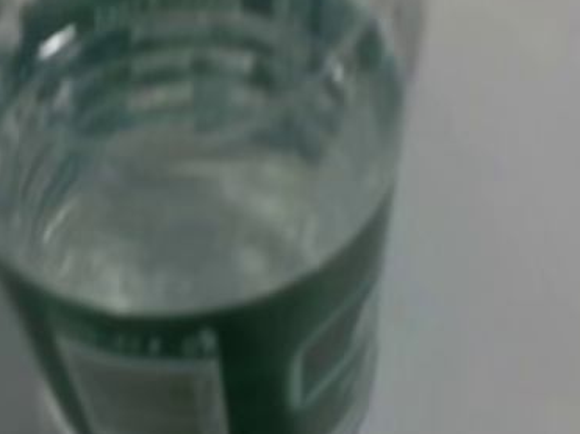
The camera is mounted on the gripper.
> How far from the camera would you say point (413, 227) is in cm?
~20.4 cm
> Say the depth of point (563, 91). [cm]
~23.5 cm
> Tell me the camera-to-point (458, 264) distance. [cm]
~19.8 cm
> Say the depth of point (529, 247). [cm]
~20.2 cm
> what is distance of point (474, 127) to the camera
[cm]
~22.6 cm
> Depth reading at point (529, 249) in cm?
~20.2 cm
